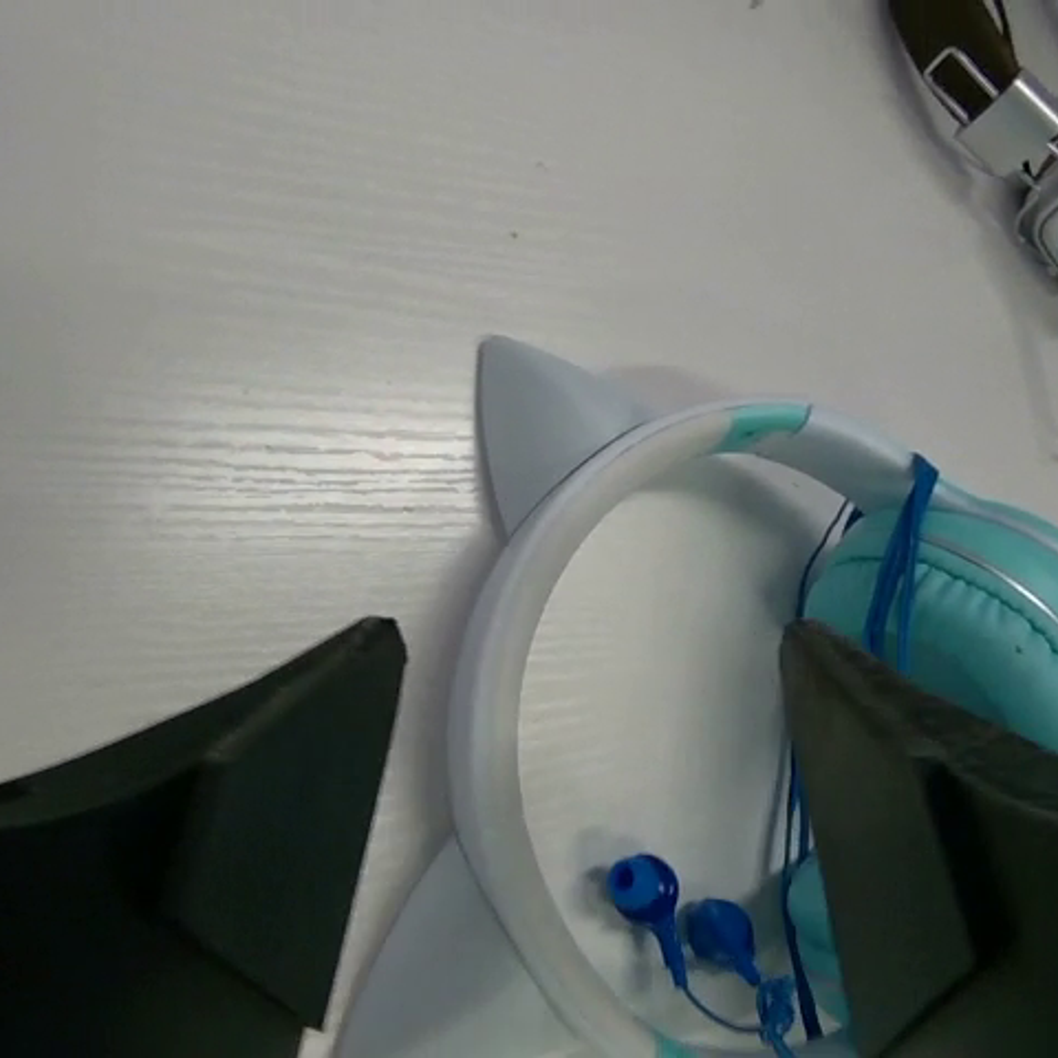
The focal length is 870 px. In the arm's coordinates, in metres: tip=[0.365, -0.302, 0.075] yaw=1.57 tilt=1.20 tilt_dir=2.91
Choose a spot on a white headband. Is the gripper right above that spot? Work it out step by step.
White headband: at (488, 730)
Where the gripper would land: (458, 667)
Error right in the image ~ 0.008 m
Error up in the image ~ -0.015 m
Image right, in the arm's axes = (cos(yaw), sin(yaw)) = (cos(1.57), sin(1.57)) = (0.001, 1.000)
Image up, in the arm's axes = (-sin(yaw), cos(yaw)) = (-1.000, 0.001)
Move = error right * image right + error up * image up = 0.008 * (0.001, 1.000) + (-0.015) * (-1.000, 0.001) = (0.015, 0.008) m
New position = tip + move = (0.365, -0.302) + (0.015, 0.008) = (0.380, -0.294) m
Distance to move = sqrt(0.015**2 + 0.008**2) = 0.017 m
Lined up (within 0.02 m)? 0.017 < 0.02, so yes
